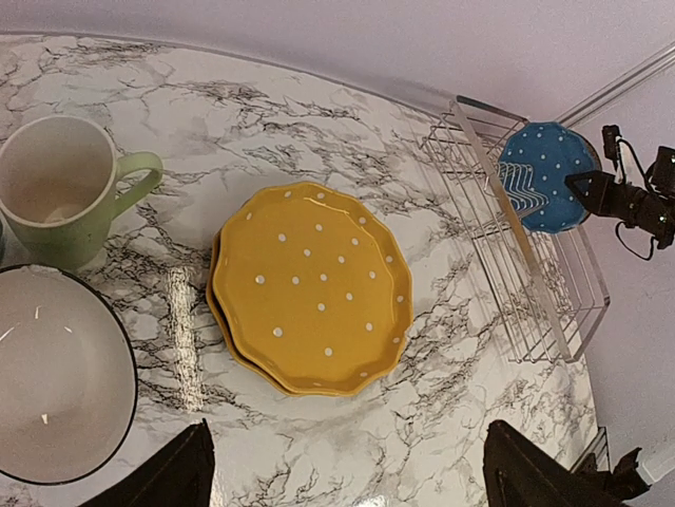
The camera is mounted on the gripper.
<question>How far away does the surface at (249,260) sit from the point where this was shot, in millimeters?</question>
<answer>Looks like 287 mm.</answer>
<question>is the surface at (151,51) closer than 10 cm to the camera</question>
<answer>No.</answer>
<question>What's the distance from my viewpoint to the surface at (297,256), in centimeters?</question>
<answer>Close to 31.4 cm.</answer>
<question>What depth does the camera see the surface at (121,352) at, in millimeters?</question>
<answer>I'd say 165 mm.</answer>
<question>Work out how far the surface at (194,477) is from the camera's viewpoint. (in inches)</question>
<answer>Looks like 3.1 in.</answer>
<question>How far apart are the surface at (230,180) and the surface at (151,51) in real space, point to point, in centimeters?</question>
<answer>It comes to 20.6 cm.</answer>
